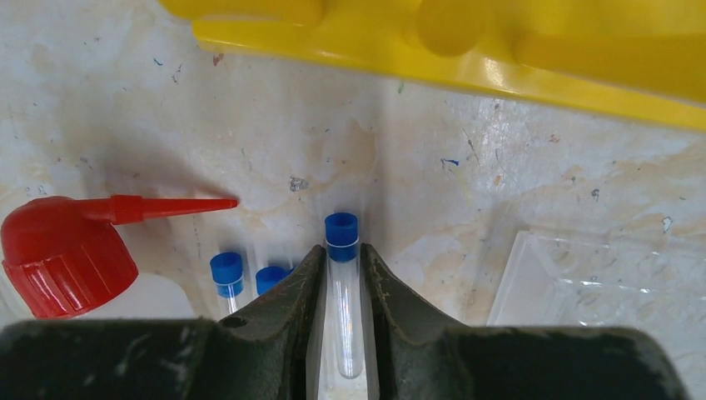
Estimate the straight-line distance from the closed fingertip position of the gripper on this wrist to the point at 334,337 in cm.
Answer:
4.9

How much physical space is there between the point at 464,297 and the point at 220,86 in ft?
0.422

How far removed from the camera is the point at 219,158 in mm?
139

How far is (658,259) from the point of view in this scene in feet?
0.453

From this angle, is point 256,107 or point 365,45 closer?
point 365,45

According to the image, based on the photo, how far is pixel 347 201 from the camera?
0.141 meters

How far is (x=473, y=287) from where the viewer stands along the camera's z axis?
15.2 centimetres

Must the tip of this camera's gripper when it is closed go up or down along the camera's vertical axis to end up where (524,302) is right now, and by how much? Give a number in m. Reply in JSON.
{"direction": "down", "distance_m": 0.022}

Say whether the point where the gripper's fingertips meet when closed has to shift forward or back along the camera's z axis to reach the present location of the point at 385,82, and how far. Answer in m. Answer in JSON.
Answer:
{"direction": "back", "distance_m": 0.028}

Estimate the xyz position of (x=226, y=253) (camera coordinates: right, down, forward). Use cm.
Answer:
(-5.5, 2.2, 15.6)

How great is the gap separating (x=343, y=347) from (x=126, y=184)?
120mm

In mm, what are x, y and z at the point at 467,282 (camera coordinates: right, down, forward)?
(48, 34, 151)

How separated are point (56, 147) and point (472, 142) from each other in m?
0.164

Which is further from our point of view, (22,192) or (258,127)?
(22,192)

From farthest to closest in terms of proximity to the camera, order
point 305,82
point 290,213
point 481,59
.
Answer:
point 290,213 > point 305,82 > point 481,59

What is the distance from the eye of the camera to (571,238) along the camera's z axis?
138 mm

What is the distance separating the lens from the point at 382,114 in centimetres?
12.6

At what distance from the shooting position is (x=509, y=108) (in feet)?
0.397

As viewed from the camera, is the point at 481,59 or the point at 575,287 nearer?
the point at 481,59

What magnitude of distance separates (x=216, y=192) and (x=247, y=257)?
32mm

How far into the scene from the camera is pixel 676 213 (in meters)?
0.130

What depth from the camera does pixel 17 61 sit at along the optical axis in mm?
131

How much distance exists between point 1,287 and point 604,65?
0.901 feet

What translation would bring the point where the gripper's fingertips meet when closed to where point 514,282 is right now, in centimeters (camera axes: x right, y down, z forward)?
(7.1, 1.3, 0.0)

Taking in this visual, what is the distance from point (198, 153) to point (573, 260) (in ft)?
0.503

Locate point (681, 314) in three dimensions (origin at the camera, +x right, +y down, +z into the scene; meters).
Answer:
(0.136, 0.046, 0.147)

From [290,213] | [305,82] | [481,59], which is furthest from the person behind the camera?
[290,213]
